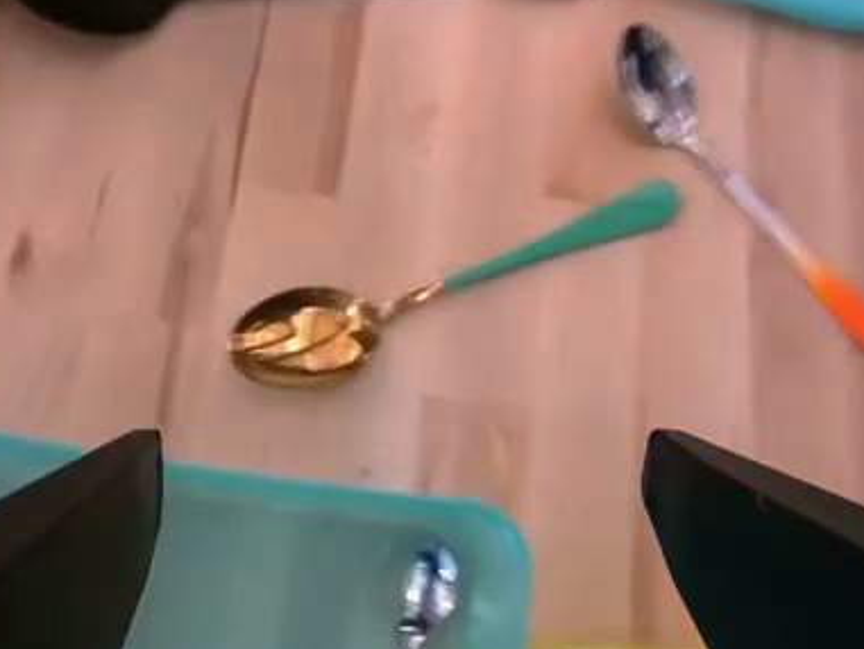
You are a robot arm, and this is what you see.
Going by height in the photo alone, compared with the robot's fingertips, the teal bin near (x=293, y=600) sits lower.
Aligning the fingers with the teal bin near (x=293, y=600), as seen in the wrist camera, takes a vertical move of 132 millimetres down.
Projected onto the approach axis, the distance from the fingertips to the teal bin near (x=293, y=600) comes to 125 millimetres.
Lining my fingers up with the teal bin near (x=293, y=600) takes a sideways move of 29 millimetres left.
